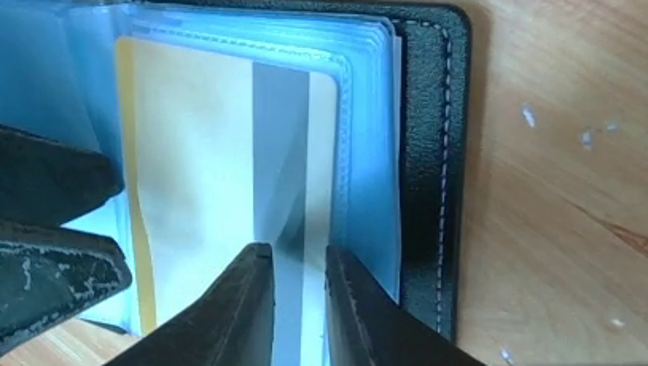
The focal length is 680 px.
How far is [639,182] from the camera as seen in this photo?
12.2 cm

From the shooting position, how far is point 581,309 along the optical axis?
0.136 metres

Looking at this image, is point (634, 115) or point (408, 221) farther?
point (408, 221)

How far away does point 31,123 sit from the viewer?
0.182 meters

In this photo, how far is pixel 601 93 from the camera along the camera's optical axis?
11.9 centimetres

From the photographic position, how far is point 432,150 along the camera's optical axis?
132 millimetres

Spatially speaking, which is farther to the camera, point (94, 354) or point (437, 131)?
point (94, 354)

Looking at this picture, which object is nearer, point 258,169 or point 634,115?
point 634,115

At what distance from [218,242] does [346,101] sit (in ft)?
0.168

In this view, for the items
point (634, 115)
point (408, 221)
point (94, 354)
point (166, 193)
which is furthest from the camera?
point (94, 354)

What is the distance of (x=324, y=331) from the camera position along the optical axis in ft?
0.518

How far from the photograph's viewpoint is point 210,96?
14.7cm

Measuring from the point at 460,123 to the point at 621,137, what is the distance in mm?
28

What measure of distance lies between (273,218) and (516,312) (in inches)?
2.18

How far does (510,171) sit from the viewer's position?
0.434 ft

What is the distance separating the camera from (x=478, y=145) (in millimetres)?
134

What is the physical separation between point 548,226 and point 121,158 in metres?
0.102

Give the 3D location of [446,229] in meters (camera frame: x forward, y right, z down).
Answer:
(0.137, 0.024, 0.009)

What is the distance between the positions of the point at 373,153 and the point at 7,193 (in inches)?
3.84

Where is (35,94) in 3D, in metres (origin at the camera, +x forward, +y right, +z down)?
(0.176, -0.076, -0.023)

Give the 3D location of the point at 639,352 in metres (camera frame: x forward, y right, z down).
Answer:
(0.133, 0.061, 0.033)

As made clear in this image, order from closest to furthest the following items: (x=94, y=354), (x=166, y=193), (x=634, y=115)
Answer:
(x=634, y=115), (x=166, y=193), (x=94, y=354)

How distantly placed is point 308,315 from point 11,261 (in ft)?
0.213
